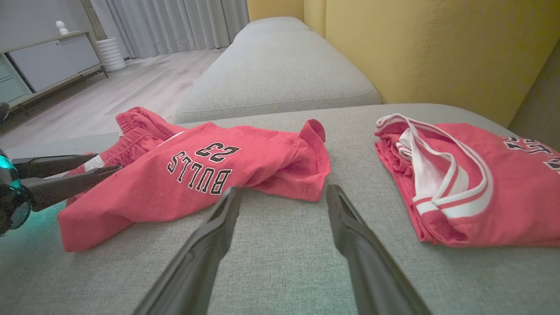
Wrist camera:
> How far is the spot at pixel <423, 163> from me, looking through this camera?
Roughly 200 millimeters from the viewpoint.
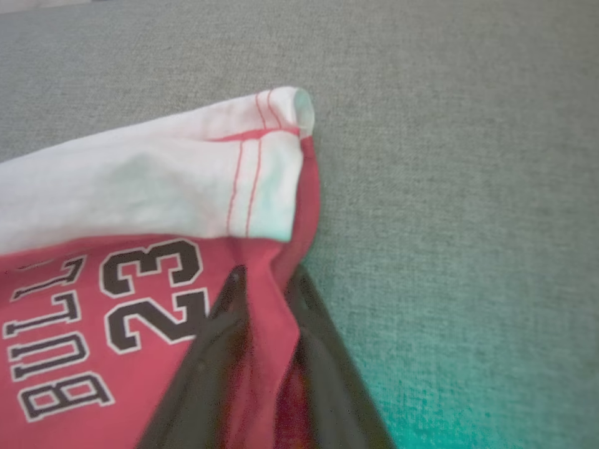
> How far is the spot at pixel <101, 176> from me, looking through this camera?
Roughly 83 millimeters from the viewpoint.
